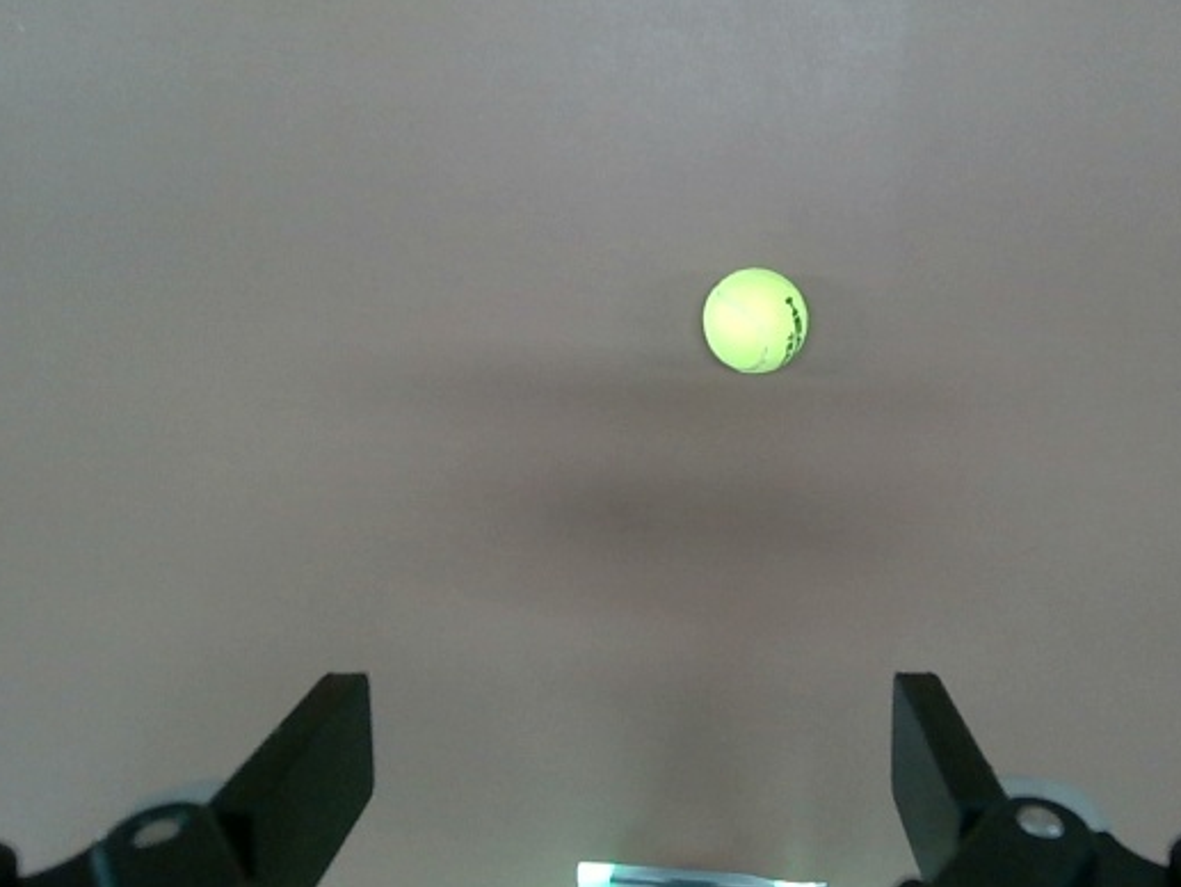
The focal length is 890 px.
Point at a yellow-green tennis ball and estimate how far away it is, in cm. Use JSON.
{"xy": [757, 318], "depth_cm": 54.4}
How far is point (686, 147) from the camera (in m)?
0.573
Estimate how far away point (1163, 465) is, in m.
0.603
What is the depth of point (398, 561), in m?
0.639
